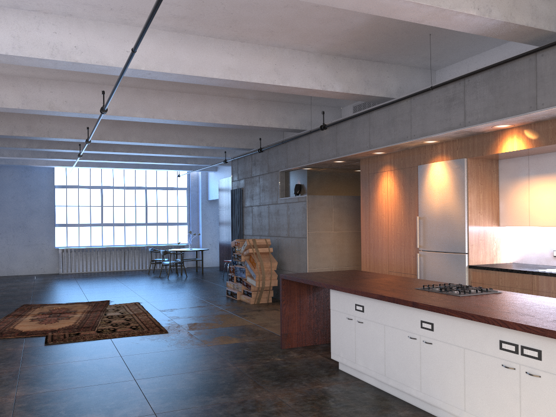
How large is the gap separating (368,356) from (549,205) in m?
3.05

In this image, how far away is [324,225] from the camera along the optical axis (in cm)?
1005

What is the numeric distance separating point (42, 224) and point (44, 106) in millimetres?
10389

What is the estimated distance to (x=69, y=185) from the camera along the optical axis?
18337 millimetres

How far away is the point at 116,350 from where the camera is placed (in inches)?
267

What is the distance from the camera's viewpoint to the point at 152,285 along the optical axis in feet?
45.8

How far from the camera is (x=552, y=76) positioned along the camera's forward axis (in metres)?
5.07

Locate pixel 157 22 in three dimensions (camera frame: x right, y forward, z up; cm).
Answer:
(-140, 621, 216)

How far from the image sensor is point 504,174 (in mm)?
6889

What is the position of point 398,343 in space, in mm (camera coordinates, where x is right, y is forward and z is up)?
(1085, 4662, -1214)

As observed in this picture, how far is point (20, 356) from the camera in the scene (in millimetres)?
6580

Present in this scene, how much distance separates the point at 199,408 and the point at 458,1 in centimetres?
424

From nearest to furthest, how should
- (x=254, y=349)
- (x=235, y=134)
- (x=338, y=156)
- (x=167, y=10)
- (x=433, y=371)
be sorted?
1. (x=433, y=371)
2. (x=167, y=10)
3. (x=254, y=349)
4. (x=338, y=156)
5. (x=235, y=134)

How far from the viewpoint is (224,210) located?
17.8m

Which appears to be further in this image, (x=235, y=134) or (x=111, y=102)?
(x=235, y=134)

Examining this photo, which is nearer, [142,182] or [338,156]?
[338,156]

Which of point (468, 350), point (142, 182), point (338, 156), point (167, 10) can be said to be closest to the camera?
point (468, 350)

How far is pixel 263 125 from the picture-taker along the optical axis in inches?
397

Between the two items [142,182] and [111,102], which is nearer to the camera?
[111,102]

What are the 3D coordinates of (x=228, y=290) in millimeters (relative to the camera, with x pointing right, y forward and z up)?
(-1101, 11643, -1822)

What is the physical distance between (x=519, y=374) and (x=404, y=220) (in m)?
4.65

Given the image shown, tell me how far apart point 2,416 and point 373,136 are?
5823mm

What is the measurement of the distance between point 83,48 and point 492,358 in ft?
17.4
